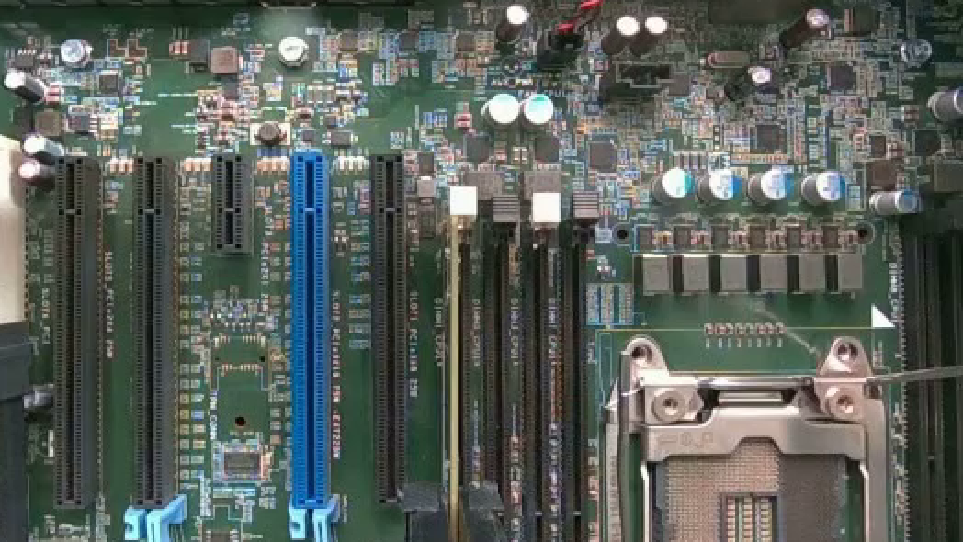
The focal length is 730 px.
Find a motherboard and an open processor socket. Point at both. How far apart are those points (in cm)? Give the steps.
Motherboard: pixel (241, 412), depth ≈ 19.3 cm
Open processor socket: pixel (754, 502), depth ≈ 19.1 cm
Offset across the image ≈ 13.9 cm
Depth offset = 19.3 - 19.1 = 0.2 cm
Straight-line distance = √(offset across the image² + depth offset²) = √(13.9² + 0.2²) = 13.9 cm
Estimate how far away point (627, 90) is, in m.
0.188
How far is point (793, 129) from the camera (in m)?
0.198
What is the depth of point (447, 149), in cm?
19.6
